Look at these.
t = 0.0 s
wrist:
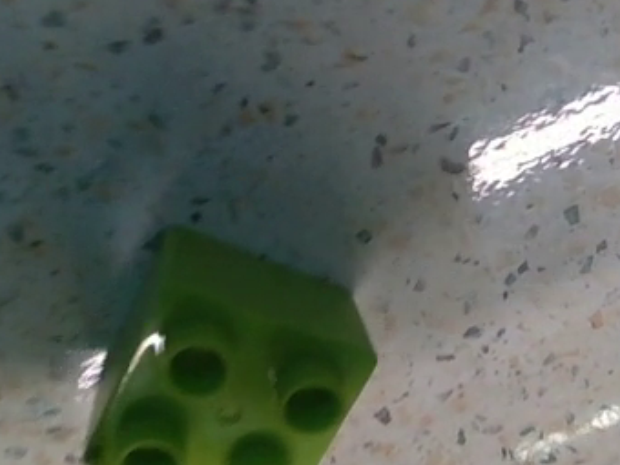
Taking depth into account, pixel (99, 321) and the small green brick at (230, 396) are 28 mm apart.
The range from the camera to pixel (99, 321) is 110 mm.
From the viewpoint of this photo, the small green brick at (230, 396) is 95 mm away.
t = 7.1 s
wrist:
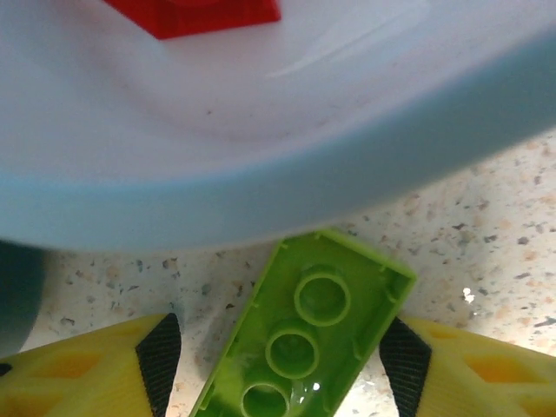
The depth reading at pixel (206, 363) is 99 mm.
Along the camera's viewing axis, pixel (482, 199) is 83 mm out.
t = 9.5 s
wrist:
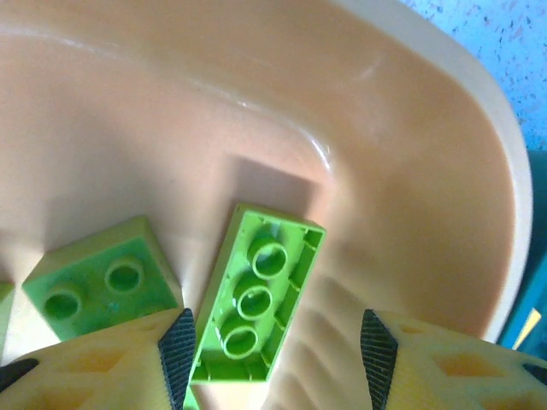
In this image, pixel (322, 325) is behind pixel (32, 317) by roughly 31 mm.
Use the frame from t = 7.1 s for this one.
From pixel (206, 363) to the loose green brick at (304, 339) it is 33 mm.
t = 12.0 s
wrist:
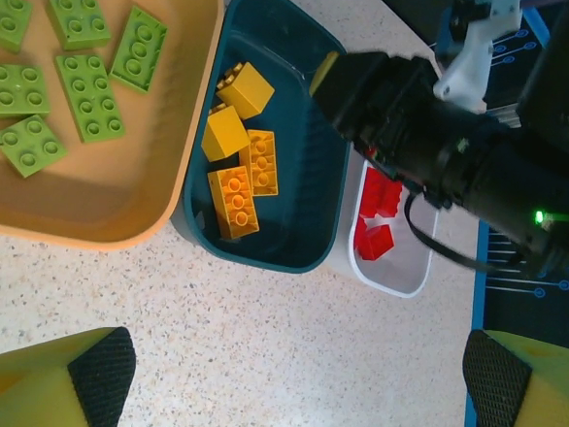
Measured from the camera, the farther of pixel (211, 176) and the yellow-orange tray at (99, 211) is pixel (211, 176).
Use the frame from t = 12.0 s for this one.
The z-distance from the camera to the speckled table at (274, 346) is 405 mm.
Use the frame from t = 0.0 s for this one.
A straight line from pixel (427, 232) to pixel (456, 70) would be 25 mm long.
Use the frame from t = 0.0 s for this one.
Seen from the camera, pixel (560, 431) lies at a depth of 131 mm.
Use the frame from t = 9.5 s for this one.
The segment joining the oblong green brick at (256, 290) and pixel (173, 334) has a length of 44 mm.
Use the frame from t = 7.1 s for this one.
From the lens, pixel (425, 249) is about 86 mm away.
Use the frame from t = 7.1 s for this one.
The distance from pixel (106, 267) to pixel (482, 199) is 104 mm.
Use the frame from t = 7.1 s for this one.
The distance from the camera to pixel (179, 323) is 98 mm.
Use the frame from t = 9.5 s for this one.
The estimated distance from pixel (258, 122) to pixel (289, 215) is 35 mm.
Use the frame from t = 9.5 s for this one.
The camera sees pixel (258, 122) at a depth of 107 mm.
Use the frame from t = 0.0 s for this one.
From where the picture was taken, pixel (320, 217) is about 108 mm away.
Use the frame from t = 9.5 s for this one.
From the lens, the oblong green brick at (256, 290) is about 119 mm away.
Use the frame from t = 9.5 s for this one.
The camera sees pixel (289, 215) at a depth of 120 mm.
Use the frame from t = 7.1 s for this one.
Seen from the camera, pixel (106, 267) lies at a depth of 98 mm.
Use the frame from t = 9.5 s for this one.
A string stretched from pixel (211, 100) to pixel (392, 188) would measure 62 mm.
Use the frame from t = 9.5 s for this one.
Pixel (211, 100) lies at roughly 101 mm from the camera.
